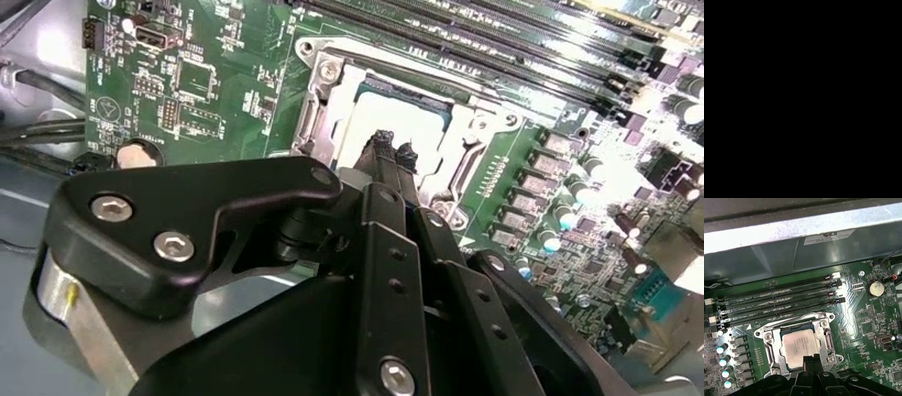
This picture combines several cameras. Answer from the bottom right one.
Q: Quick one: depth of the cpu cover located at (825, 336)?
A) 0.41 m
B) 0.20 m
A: B
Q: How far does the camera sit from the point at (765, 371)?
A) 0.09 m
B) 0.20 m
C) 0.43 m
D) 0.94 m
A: B
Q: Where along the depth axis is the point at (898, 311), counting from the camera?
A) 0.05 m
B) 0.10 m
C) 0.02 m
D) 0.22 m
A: D
